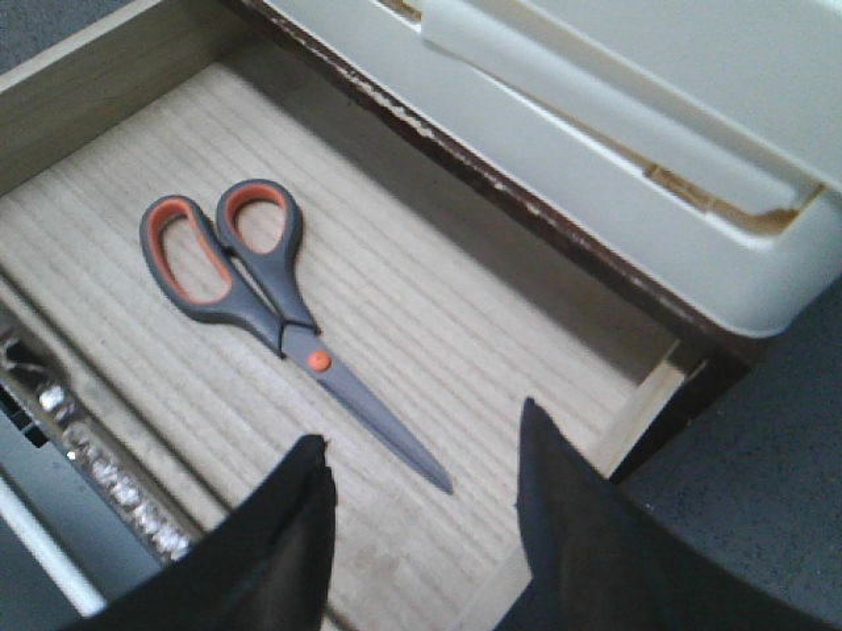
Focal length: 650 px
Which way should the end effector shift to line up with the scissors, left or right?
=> left
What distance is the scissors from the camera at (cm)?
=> 29.8
